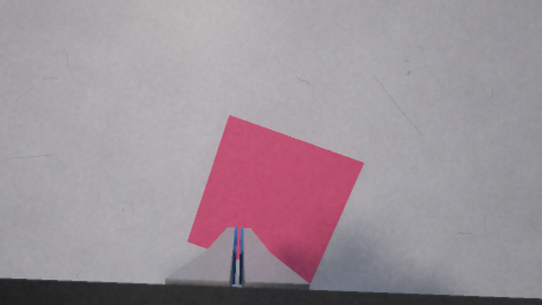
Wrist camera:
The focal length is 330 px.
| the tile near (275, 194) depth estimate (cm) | 20.7 |
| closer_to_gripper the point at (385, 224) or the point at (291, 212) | point at (291, 212) |
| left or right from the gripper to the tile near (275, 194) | right |
